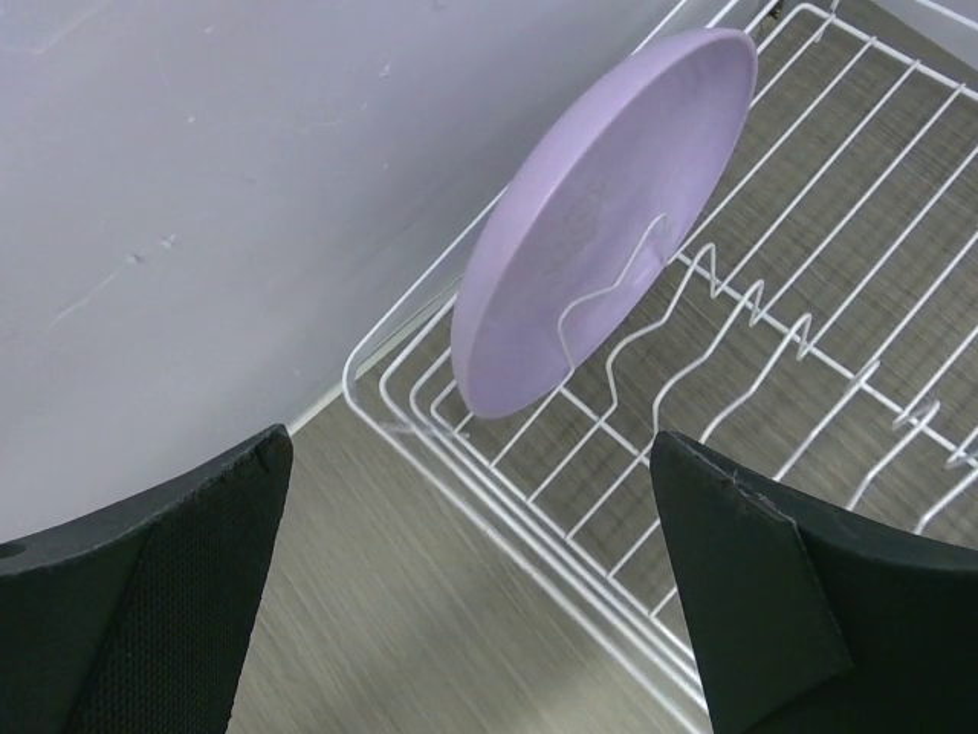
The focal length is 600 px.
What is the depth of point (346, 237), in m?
0.321
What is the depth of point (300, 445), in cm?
39.5
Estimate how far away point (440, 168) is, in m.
0.330
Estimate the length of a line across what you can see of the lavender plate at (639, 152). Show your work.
Actual size: about 17.1 cm
Edge pixels: (463, 396), (728, 29)
Size in the image = sqrt((728 - 463)^2 + (396 - 29)^2) = 453 px
